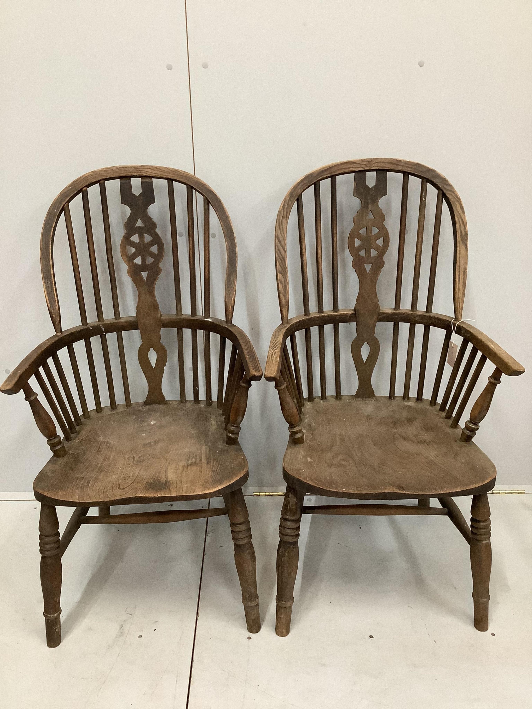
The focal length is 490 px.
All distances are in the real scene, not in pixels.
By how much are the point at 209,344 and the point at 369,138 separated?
0.81 meters

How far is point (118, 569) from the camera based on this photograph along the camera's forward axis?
61.2 inches

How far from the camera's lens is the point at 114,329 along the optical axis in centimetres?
151

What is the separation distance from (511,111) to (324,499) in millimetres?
1447

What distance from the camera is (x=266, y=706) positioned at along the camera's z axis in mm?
1146

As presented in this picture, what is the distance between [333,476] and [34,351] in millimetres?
819

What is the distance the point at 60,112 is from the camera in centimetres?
151

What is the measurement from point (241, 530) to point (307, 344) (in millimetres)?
582

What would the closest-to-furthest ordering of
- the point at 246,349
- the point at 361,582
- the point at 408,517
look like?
the point at 246,349 < the point at 361,582 < the point at 408,517

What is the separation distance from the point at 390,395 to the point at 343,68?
100cm

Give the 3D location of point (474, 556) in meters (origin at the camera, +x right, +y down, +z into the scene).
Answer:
(0.54, 0.52, 1.28)

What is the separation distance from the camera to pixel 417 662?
124 cm

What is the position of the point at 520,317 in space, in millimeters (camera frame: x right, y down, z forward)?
(869, -127, 1688)

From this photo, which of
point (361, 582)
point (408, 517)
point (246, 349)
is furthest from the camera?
point (408, 517)

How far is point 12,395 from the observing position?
70.6 inches

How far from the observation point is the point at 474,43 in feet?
4.77

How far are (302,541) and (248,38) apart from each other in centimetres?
158

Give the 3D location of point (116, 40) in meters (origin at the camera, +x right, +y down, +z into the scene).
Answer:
(-0.44, -0.93, 1.46)

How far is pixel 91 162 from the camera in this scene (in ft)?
5.09

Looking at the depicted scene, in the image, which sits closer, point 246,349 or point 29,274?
point 246,349

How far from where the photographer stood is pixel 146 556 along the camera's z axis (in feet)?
5.27

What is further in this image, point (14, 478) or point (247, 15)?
point (14, 478)

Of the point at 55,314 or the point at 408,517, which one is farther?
the point at 408,517
